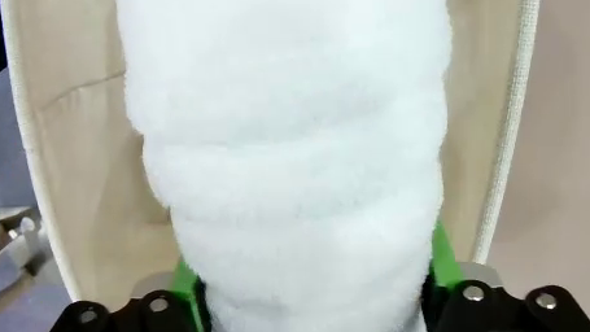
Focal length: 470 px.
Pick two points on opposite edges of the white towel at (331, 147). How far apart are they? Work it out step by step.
Actual size ≈ 6.4 cm
Edges: (143, 153), (439, 145)
Size in pixels = √((439 - 143)² + (153 - 145)²) = 296 px
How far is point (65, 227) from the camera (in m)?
0.221
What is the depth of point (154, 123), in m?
0.089
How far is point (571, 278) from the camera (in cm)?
36.1
